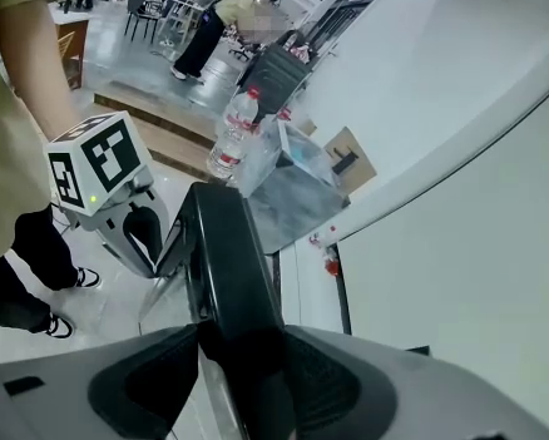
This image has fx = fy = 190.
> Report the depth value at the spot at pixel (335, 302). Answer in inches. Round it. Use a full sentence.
The depth of the spot at pixel (335, 302) is 49 in.
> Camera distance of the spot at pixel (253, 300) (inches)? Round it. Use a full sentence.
The camera is separated from the spot at pixel (253, 300) by 4 in.
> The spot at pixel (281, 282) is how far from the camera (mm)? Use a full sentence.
The spot at pixel (281, 282) sits 1421 mm from the camera.
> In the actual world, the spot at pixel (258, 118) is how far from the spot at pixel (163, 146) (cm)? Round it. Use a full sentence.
A straight line from the spot at pixel (258, 118) to the spot at pixel (163, 146) would be 106 cm long.
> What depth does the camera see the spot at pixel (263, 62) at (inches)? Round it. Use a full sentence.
Seen from the camera, the spot at pixel (263, 62) lies at a depth of 65 in.
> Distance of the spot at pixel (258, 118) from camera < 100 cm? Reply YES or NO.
NO
